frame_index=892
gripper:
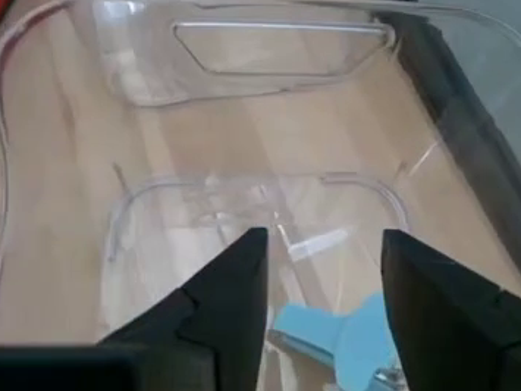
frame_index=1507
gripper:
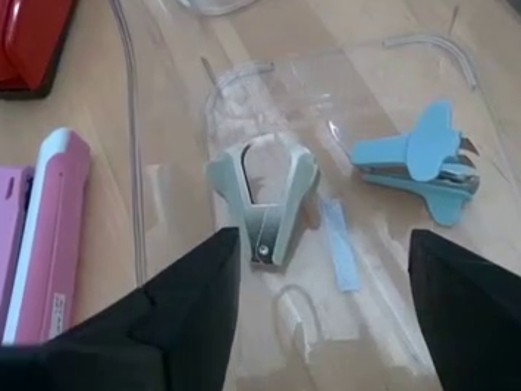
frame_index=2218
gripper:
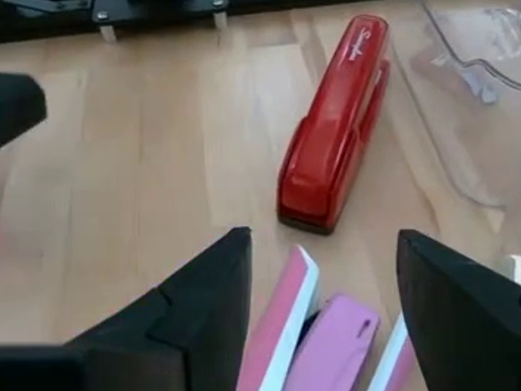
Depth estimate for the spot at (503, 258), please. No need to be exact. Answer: It's about 11 inches away.
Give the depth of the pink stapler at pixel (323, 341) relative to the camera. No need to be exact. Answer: Close to 9 inches.
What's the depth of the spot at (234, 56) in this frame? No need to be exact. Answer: The depth is 17 inches.
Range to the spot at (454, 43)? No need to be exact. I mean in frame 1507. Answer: About 10 inches.
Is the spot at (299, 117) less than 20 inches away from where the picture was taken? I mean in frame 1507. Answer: yes
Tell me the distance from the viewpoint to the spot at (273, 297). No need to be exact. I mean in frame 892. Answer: It's roughly 8 inches from the lens.
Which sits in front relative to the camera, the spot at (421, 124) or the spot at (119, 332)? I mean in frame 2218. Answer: That's the spot at (119, 332).
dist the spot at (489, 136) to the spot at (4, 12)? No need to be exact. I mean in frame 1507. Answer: Looks like 10 inches.
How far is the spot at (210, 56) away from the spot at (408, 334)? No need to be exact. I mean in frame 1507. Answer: Roughly 7 inches in a straight line.
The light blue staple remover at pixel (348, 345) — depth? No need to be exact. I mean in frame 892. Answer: About 7 inches.
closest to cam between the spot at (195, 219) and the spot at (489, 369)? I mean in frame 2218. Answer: The spot at (489, 369) is closest.
